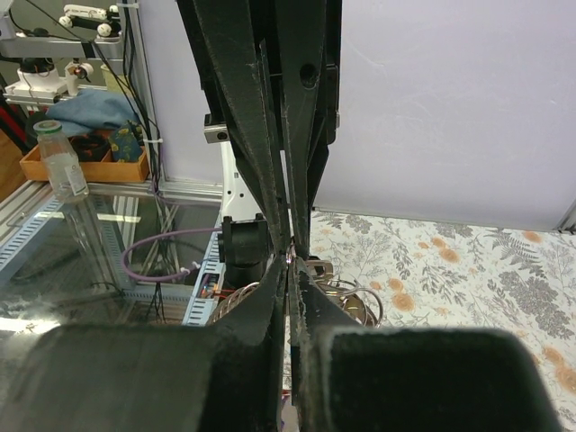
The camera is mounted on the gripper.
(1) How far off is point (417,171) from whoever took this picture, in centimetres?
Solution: Looks like 81.1 centimetres.
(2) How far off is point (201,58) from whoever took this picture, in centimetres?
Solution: Looks like 16.1 centimetres.
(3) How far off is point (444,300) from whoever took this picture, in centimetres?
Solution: Looks like 62.8 centimetres.
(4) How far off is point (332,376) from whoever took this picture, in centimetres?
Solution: Looks like 3.3 centimetres.
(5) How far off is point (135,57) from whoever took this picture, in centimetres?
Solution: Looks like 66.6 centimetres.
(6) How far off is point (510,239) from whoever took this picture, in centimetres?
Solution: Looks like 77.7 centimetres.
